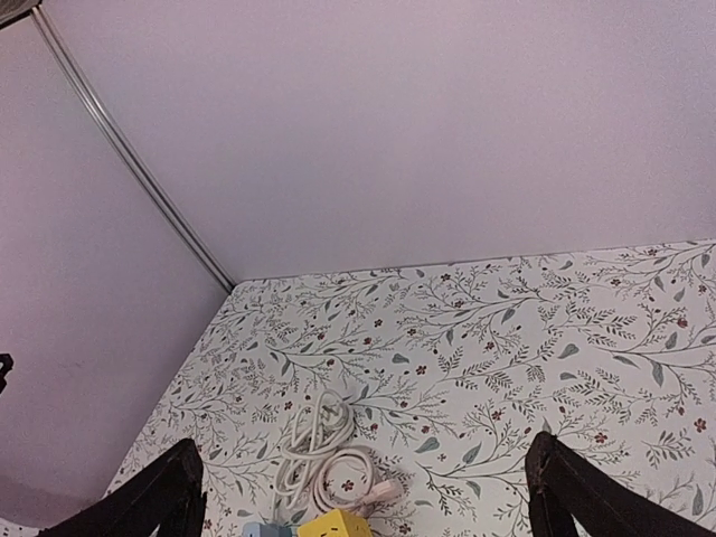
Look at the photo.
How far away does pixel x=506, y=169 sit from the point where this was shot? Approximately 524 millimeters.
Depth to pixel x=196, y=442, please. Depth: 633 millimeters.
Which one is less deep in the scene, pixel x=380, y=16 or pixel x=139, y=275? Pretty sure it's pixel x=380, y=16.
